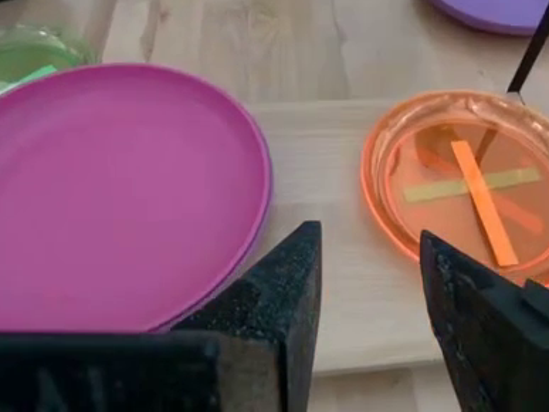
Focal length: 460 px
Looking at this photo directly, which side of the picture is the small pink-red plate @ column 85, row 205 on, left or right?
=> left
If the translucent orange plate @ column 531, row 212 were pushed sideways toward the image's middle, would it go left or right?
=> left
